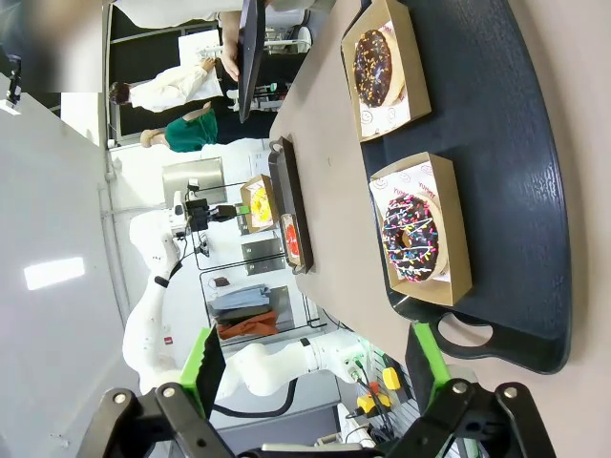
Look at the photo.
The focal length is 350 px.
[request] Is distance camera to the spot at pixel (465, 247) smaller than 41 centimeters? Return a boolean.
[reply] True
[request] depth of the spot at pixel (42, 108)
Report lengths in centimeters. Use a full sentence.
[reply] The estimated depth of the spot at pixel (42, 108) from the camera is 235.3 centimeters.
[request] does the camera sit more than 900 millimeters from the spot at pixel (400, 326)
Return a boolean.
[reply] False
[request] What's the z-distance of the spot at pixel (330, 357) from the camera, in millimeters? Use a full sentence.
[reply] From where the picture was taken, the spot at pixel (330, 357) is about 1041 millimeters away.
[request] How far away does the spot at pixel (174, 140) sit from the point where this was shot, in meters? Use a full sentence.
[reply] In camera coordinates, the spot at pixel (174, 140) has a depth of 2.813 meters.
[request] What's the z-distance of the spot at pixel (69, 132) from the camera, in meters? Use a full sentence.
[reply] The camera is separated from the spot at pixel (69, 132) by 2.974 meters.
